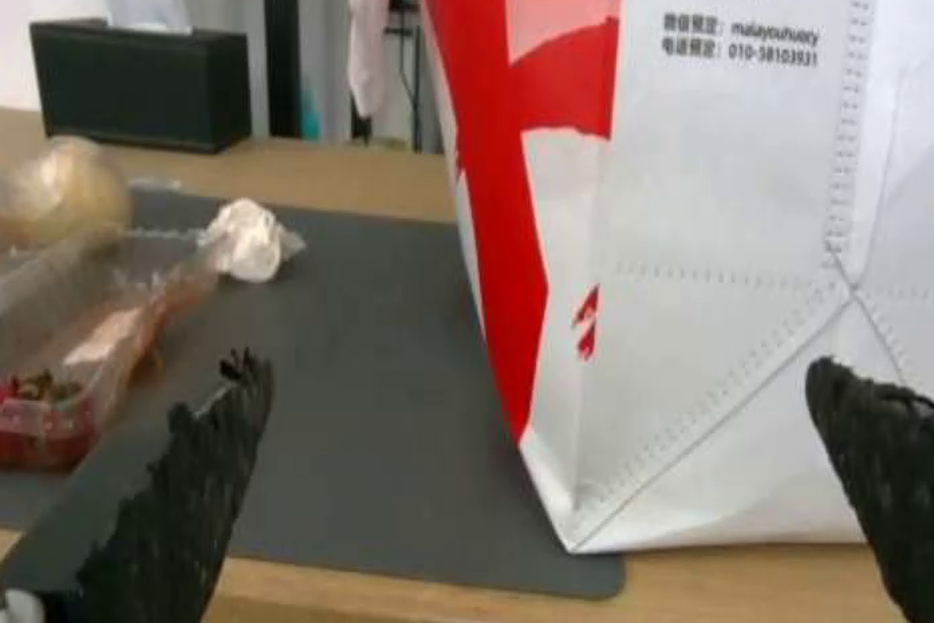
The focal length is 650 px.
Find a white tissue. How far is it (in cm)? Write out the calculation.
Position in the image: (248, 243)
Edge pixels: (216, 217), (277, 269)
Size in pixels = sqrt((277 - 216)^2 + (269 - 217)^2) = 80 px
Physical size: about 5.7 cm
Depth = focal length * physical size / size in pixels = 650 * 5.7 / 80 = 46.3 cm
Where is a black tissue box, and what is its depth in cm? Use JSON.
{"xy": [114, 86], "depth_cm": 74.0}
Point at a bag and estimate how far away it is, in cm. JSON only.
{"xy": [763, 135], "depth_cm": 23.2}
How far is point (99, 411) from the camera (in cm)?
29.2
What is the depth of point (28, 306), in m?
0.36
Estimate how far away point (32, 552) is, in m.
0.08
